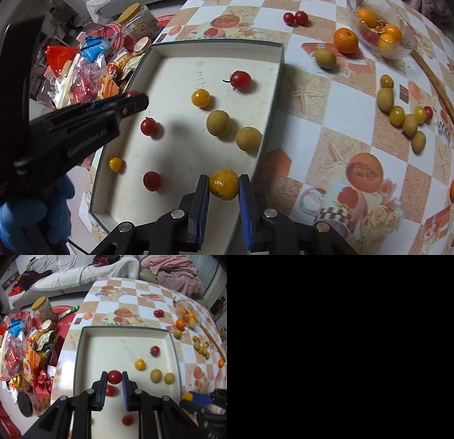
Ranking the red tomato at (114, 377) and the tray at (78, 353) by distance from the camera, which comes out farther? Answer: the tray
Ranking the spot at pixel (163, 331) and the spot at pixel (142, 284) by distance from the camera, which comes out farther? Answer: the spot at pixel (142, 284)
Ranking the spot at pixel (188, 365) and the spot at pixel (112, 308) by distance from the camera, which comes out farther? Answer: the spot at pixel (112, 308)
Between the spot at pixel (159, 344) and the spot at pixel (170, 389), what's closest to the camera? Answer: the spot at pixel (170, 389)
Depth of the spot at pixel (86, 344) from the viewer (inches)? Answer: 8.0 in
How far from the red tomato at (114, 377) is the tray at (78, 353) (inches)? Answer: 3.6 in
